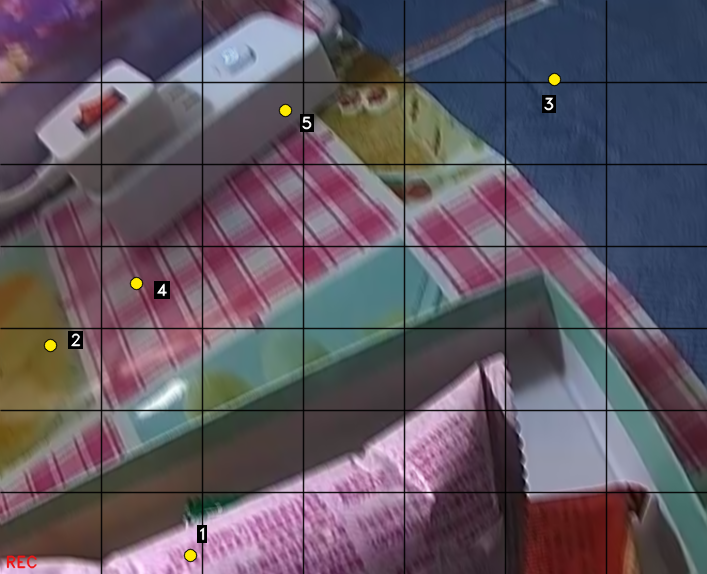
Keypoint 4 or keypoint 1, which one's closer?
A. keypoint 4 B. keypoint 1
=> B
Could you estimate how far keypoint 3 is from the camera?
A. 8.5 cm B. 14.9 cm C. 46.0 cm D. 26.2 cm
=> D
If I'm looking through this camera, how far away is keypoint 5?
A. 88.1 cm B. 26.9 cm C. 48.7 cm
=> B
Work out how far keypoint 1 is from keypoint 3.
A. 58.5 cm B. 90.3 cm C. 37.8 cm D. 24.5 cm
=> D
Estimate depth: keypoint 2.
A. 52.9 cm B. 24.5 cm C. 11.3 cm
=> B
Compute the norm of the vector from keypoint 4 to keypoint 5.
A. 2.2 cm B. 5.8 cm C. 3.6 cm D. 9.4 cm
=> D
